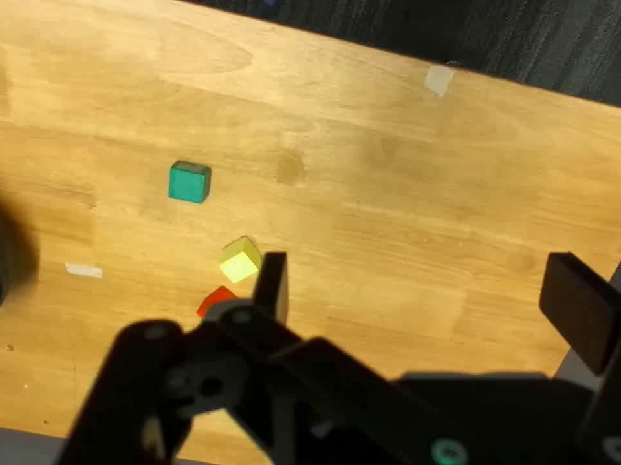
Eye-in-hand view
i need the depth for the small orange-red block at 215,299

550 millimetres.

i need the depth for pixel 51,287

564 millimetres.

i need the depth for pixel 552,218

474 millimetres.

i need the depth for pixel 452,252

498 millimetres.

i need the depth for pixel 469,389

91 millimetres.

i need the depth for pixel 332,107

449 millimetres.

